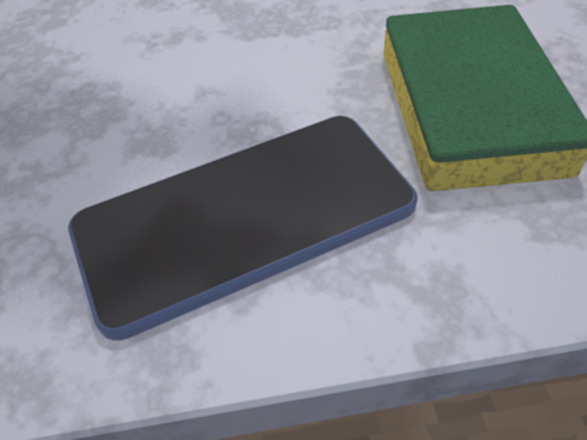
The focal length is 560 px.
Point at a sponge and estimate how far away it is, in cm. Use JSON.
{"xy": [481, 99], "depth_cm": 25.7}
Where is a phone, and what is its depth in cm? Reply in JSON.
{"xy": [233, 224], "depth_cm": 24.0}
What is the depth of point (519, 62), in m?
0.27
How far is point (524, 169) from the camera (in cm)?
24.7
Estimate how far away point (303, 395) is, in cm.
20.1
